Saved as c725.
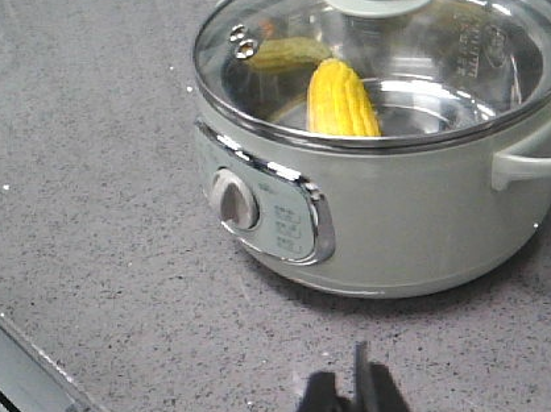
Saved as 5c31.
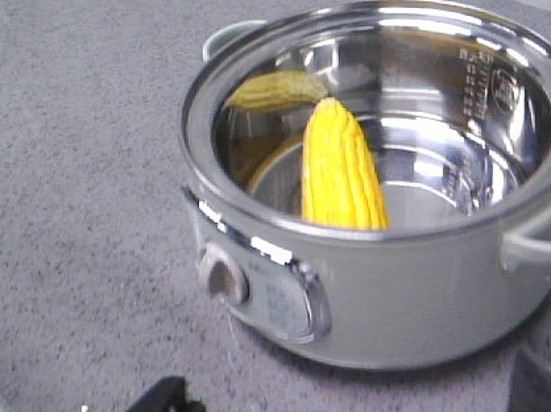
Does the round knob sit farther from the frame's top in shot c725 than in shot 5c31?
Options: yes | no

no

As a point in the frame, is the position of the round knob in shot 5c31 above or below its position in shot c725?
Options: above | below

below

